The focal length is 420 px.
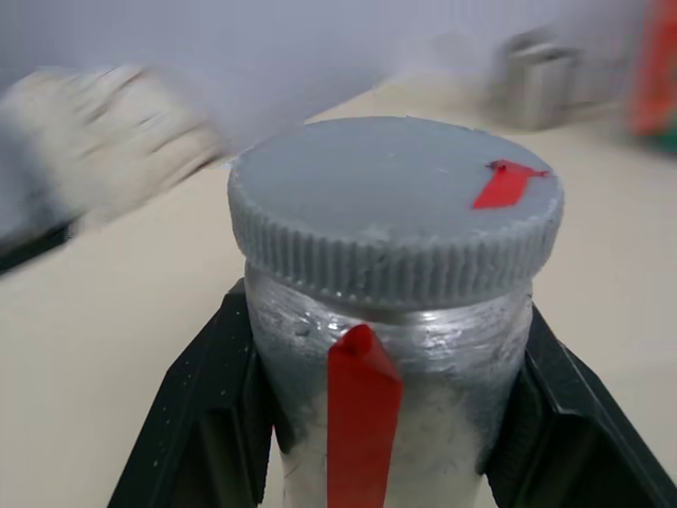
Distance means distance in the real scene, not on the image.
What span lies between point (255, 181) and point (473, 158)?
0.035 meters

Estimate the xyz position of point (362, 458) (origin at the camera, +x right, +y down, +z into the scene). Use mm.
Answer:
(4, 30, 61)

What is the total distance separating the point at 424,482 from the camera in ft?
0.212

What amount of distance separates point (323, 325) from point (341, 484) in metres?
0.027

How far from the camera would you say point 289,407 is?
65 mm

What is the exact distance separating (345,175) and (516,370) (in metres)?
0.039

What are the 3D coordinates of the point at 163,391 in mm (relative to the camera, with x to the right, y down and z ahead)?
(-25, 20, 60)

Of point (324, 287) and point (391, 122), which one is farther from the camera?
point (391, 122)

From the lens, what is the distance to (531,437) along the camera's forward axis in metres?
0.061

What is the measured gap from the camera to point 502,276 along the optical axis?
54 millimetres

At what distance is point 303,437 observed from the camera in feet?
0.217

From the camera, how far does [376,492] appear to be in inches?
2.53

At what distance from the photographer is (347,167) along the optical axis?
0.065 meters

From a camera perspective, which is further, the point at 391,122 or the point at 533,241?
the point at 391,122

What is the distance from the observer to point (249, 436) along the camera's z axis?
0.063 metres

